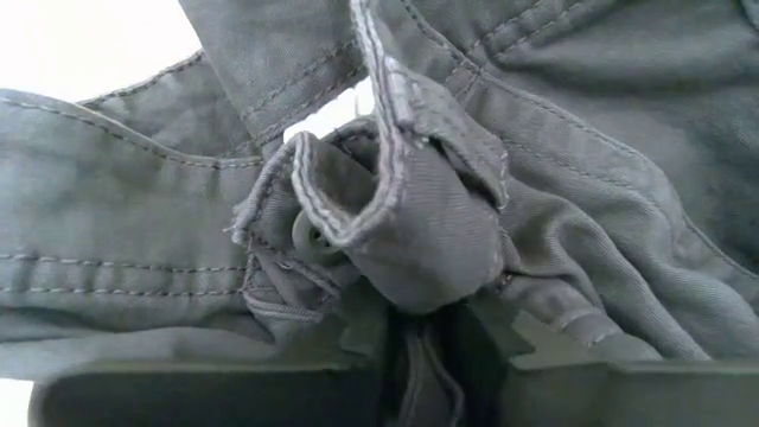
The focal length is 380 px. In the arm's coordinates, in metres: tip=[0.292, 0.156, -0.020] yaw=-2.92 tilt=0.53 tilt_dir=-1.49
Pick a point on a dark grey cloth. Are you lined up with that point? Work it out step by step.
Dark grey cloth: at (403, 225)
Spot straight below the gripper: (415, 278)
Offset right in the image ≈ -0.009 m
Offset up in the image ≈ 0.010 m
Image right, in the arm's axes = (cos(yaw), sin(yaw)) = (cos(-2.92), sin(-2.92)) = (-0.976, -0.220)
Image up, in the arm's axes = (-sin(yaw), cos(yaw)) = (0.220, -0.976)
Move = offset right × image right + offset up × image up = -0.009 × (-0.976, -0.220) + 0.010 × (0.220, -0.976) = (0.011, -0.008) m
Goal = tip + move = (0.292, 0.156) + (0.011, -0.008) = (0.303, 0.148) m
Length of the move = √(0.011² + (-0.008)²) = 0.014 m
Lined up (within 0.02 m)? 0.014 < 0.02, so yes
